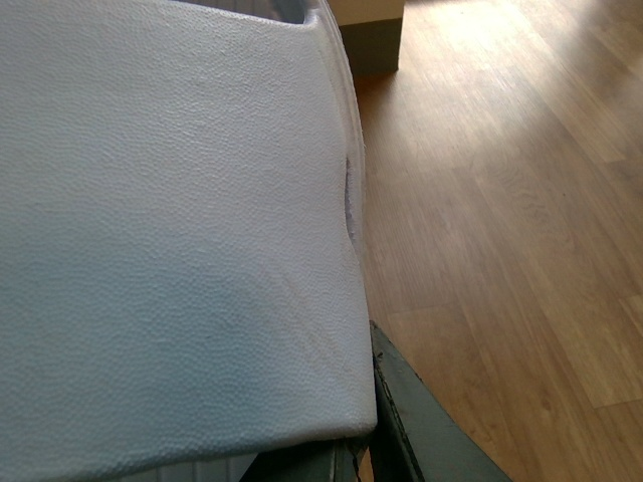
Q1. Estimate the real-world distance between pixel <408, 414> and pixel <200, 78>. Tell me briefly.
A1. Around 0.067 metres.

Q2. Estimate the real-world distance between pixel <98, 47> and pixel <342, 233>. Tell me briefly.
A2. Around 0.052 metres.

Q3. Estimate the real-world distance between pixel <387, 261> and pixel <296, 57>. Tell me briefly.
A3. Around 0.536 metres.

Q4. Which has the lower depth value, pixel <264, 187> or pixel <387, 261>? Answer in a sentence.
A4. It's pixel <264, 187>.

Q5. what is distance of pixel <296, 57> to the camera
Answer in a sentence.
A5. I'd estimate 0.080 metres.

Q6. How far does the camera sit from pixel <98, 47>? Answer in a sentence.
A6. That's 0.065 metres.

